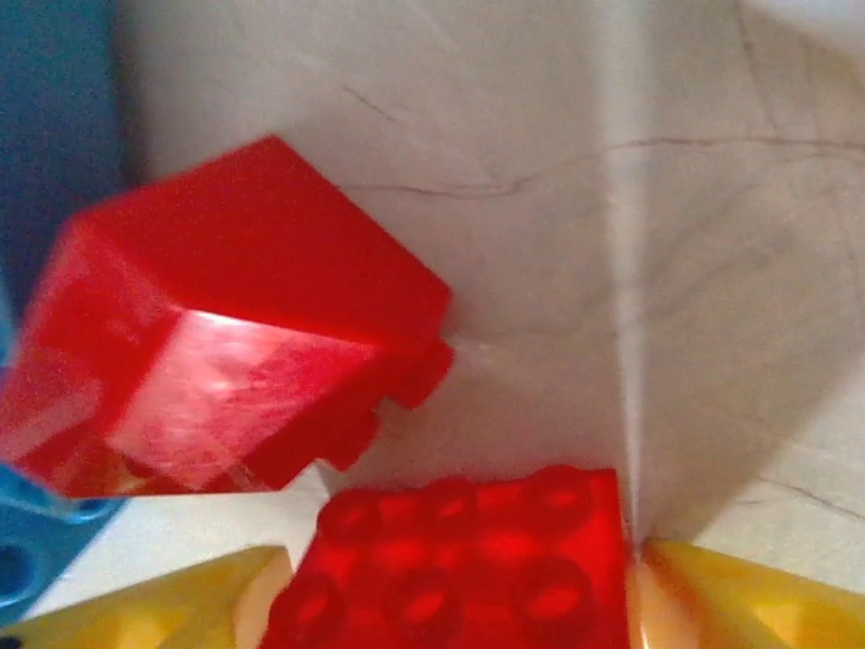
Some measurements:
Input: What is the distance that the fingertips are from the red brick at column 452, row 574?
Output: 2 cm
